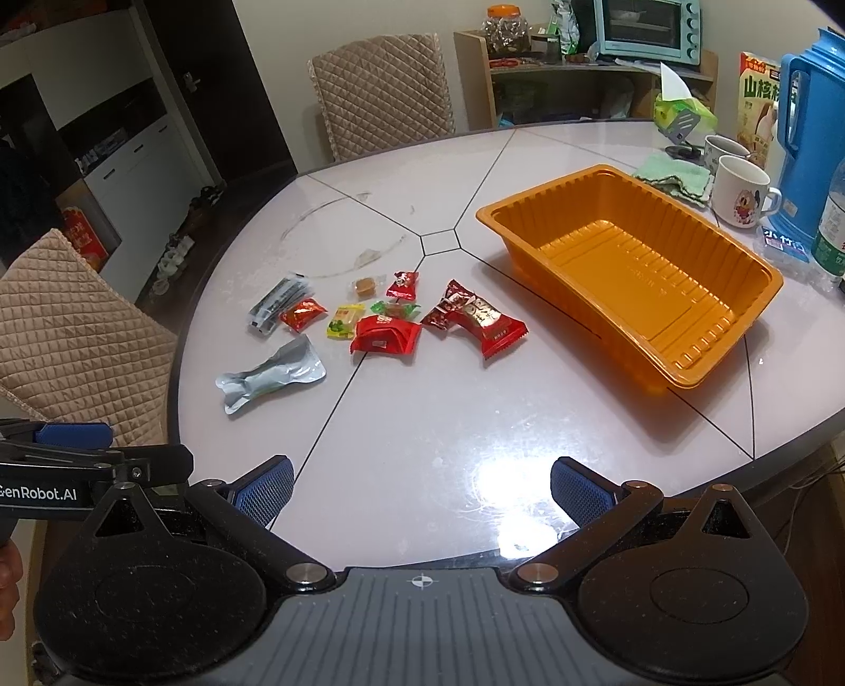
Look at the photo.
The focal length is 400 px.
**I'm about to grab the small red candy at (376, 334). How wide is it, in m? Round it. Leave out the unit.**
0.03

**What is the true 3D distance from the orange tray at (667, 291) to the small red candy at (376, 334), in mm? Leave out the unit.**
312

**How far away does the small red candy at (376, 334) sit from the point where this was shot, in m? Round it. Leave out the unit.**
0.37

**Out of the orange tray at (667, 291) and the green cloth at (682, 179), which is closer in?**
orange tray

